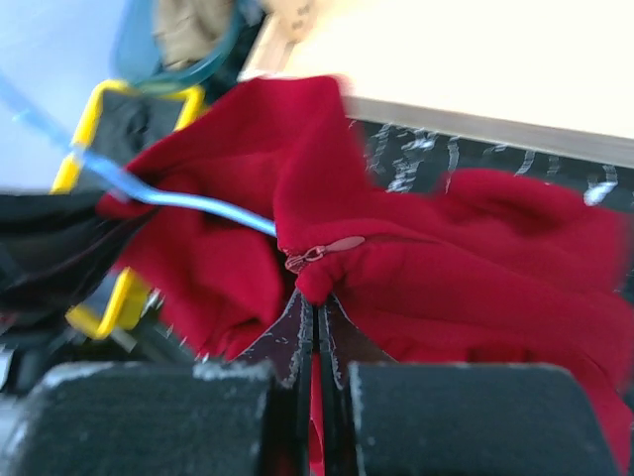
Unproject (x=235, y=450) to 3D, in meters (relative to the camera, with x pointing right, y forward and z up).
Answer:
(-0.008, 0.034, -0.019)

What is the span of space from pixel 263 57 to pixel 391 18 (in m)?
0.178

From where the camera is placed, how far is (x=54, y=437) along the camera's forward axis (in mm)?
30

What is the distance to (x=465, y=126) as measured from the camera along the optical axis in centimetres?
40.9

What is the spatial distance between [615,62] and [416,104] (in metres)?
0.193

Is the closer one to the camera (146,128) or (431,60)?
(431,60)

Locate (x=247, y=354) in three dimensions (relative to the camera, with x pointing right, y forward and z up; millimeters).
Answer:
(-16, 83, -24)

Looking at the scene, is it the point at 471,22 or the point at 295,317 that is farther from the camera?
the point at 471,22

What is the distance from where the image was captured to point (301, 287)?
0.428 ft

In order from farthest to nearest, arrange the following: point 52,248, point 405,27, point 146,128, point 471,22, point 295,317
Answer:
point 146,128 > point 405,27 > point 471,22 > point 52,248 > point 295,317

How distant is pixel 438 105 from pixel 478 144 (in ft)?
0.215

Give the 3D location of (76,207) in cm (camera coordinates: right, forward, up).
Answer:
(-12.9, 20.2, 1.8)

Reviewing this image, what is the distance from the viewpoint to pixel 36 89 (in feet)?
2.040

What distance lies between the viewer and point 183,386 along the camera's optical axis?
0.033 m

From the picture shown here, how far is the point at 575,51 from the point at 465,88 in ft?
0.360

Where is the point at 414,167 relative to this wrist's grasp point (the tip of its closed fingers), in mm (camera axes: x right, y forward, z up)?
(109, 296, 106)

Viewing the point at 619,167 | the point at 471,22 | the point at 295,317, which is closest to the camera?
the point at 295,317

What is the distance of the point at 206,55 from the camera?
1.739 ft

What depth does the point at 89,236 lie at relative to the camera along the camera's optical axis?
19.9 centimetres

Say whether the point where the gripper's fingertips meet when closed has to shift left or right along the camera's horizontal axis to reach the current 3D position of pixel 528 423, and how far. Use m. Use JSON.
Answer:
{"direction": "right", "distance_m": 0.018}

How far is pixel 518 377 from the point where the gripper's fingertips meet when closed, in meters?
0.118

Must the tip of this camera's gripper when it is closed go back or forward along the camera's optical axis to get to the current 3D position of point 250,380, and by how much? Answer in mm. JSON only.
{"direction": "back", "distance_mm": 109}

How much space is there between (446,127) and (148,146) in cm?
42.8

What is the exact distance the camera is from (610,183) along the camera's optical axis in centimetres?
35.8

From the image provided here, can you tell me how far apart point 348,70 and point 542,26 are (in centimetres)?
22.6

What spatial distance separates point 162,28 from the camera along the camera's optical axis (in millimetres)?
561

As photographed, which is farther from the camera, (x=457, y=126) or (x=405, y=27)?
(x=405, y=27)
